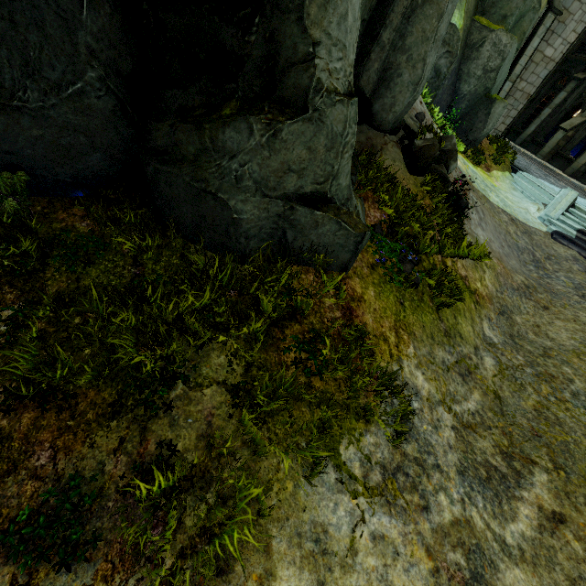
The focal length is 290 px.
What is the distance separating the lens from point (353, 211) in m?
4.33

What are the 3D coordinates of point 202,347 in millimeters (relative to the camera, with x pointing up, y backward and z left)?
(-586, -3150, 970)

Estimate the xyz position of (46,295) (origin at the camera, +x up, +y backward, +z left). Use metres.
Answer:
(-0.02, -2.93, 2.47)

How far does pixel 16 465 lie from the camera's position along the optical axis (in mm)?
2270

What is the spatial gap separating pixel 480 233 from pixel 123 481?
32.1 ft

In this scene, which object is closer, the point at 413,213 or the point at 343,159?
the point at 343,159

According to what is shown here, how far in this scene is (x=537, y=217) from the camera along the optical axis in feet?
40.1

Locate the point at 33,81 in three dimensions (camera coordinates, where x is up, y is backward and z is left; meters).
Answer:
(2.20, -3.05, 2.70)

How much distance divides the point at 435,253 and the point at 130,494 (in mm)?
5650

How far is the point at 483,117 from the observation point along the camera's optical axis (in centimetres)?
1353

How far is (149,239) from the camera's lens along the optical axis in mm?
3684

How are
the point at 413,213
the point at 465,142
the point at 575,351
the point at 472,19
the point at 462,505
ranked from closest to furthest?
the point at 462,505, the point at 413,213, the point at 575,351, the point at 472,19, the point at 465,142

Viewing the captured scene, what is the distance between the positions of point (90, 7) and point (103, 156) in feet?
4.89

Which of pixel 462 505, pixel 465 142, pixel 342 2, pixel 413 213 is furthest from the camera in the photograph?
pixel 465 142

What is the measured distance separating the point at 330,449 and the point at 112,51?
469 centimetres

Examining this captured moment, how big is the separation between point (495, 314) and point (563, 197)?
9.96m

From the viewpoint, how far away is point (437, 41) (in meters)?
5.62

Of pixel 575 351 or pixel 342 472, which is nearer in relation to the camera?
pixel 342 472

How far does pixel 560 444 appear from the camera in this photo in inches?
178

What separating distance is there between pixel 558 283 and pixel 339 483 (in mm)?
10302

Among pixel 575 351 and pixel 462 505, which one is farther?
pixel 575 351

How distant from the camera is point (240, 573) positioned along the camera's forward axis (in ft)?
7.29

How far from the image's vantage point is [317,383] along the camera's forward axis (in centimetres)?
338
